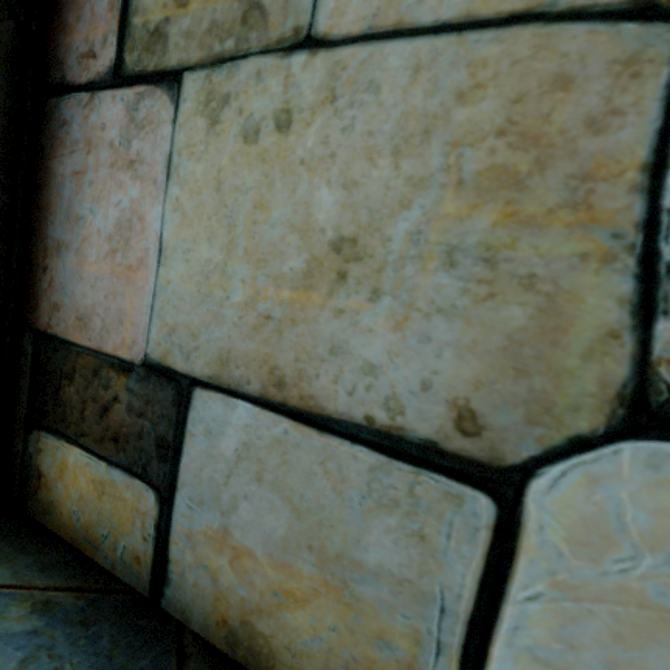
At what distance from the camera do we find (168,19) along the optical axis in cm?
71

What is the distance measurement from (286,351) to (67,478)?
51 cm

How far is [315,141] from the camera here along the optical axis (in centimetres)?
59

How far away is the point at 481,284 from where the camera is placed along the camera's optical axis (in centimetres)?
50

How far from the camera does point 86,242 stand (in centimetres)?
79

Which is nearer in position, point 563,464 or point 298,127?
point 563,464

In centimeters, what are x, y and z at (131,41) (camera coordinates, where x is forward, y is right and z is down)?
(74, -31, -45)

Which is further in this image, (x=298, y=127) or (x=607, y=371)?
(x=298, y=127)

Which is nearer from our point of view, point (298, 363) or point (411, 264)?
point (411, 264)

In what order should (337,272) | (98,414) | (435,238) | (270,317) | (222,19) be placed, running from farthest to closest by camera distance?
1. (98,414)
2. (222,19)
3. (270,317)
4. (337,272)
5. (435,238)

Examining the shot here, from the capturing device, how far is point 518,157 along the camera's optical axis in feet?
1.61

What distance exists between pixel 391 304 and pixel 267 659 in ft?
1.56

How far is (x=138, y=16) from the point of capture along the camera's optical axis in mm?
736

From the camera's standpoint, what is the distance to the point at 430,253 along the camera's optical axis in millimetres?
526

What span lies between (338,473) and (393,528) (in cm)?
8

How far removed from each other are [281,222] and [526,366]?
0.32m

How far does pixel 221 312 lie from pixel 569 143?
16.7 inches

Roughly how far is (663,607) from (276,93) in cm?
65

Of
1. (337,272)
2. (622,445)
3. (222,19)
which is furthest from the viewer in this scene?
(222,19)

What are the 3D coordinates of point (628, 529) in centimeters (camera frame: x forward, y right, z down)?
(44, 24, 16)

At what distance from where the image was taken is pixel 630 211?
0.45m

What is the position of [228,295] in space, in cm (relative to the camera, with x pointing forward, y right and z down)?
(65, -14, -5)

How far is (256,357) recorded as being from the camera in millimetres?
625
